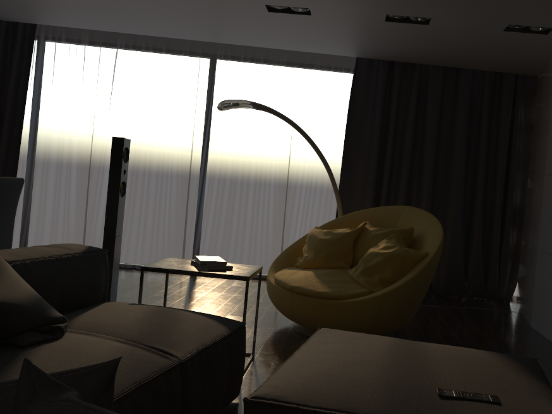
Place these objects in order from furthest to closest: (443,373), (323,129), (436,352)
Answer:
(323,129) → (436,352) → (443,373)

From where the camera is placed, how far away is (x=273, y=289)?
4.28 m

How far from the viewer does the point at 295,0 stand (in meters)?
4.22

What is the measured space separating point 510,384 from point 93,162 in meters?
5.39

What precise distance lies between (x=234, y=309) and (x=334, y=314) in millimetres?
1301

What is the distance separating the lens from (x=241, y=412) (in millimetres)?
2645

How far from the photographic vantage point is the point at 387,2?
4012mm

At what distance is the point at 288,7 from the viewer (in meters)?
4.57

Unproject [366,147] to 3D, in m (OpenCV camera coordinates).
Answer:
(0.97, -0.65, 5.94)

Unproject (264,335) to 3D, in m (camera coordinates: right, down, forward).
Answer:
(-0.08, 0.92, 4.02)

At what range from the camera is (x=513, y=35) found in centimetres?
442

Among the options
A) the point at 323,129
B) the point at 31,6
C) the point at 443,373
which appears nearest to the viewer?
the point at 443,373

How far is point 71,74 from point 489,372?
5.70m

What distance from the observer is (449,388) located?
1865 mm

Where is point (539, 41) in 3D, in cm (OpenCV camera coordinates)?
(223, -141, 450)

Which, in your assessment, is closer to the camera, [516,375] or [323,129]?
[516,375]

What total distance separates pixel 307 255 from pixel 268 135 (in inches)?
86.8

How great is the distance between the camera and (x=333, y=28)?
4.82 meters

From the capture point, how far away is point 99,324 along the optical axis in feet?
7.76

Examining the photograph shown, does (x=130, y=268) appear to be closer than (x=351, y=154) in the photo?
No

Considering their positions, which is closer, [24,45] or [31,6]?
[31,6]

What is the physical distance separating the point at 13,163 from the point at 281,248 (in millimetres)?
3036

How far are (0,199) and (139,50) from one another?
2.93m
